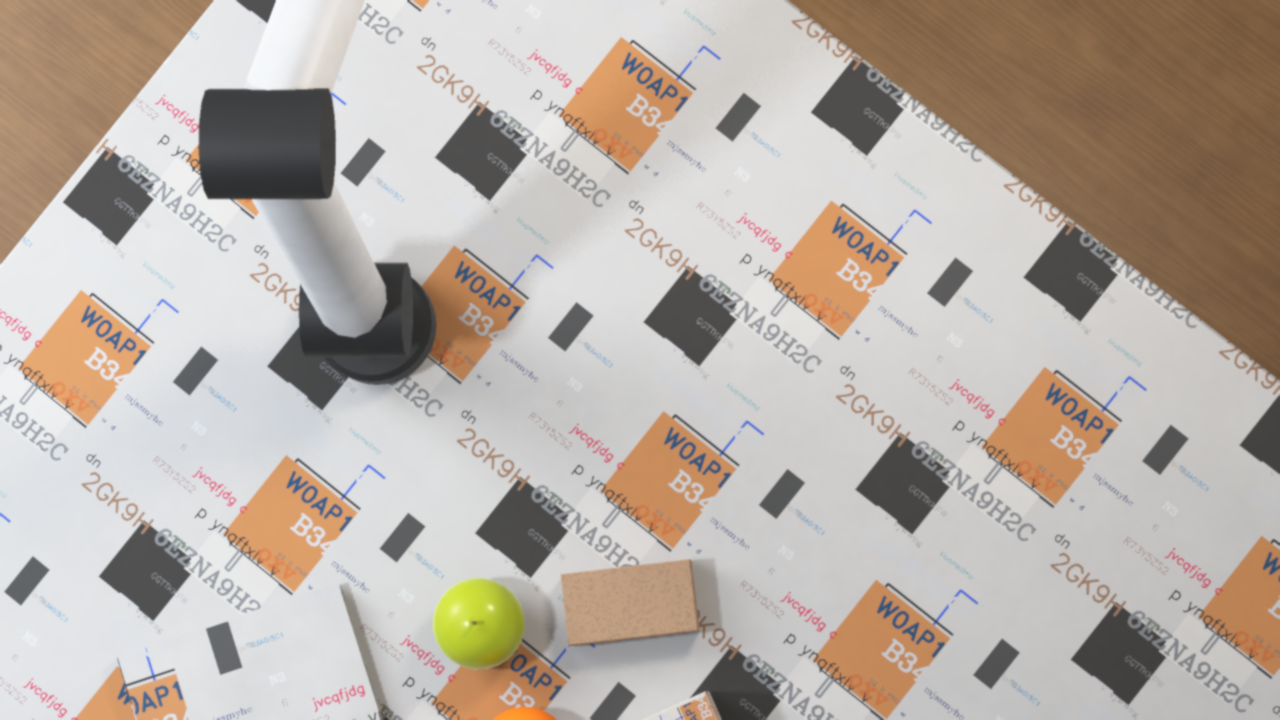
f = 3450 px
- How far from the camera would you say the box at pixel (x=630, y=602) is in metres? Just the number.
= 2.28
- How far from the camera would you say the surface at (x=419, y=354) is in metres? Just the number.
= 2.30
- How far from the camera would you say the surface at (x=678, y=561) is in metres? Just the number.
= 2.28
